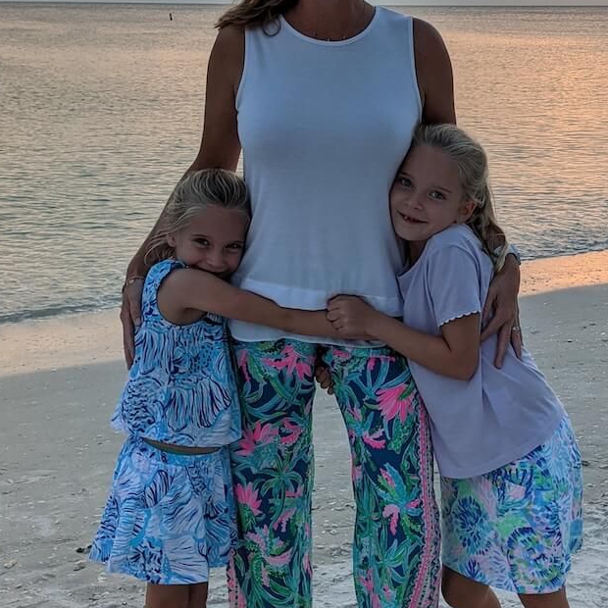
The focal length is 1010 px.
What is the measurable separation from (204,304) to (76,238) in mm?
8412

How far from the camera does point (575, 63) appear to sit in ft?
143

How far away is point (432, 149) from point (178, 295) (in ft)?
2.28

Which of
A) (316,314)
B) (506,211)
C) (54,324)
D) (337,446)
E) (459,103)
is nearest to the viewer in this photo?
(316,314)

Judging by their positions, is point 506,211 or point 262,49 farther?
point 506,211

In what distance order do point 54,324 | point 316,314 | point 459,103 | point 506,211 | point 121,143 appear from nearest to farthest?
point 316,314
point 54,324
point 506,211
point 121,143
point 459,103

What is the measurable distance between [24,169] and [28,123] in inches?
256

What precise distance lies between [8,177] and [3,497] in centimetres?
1029

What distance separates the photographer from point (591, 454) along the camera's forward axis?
4736mm

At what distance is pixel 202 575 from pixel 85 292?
626 centimetres

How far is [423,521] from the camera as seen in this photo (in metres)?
2.56

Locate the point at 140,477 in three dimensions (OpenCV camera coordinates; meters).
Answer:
(-0.40, 0.43, 2.59)

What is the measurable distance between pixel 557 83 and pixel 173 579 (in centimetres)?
3129

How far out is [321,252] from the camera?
2386 millimetres

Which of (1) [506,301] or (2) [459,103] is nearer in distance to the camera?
(1) [506,301]

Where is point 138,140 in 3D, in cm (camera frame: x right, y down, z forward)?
(-300, -298, 1857)

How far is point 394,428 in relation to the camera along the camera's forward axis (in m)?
2.49

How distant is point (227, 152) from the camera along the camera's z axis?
2.63 m

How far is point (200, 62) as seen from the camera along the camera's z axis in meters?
44.1

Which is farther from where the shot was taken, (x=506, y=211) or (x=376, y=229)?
(x=506, y=211)

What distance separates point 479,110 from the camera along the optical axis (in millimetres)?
23696

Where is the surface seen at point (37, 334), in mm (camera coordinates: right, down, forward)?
(-1922, 216, 7521)

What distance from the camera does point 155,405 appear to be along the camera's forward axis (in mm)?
2544
